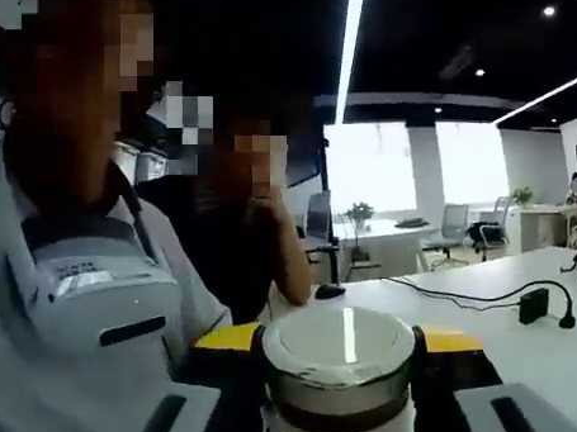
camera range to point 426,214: 4.6 meters.
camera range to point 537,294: 0.3 meters.
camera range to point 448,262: 2.9 meters.
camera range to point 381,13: 2.1 meters.
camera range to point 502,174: 4.1 meters.
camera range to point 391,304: 0.7 meters.
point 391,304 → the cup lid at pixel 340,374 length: 0.7 meters.
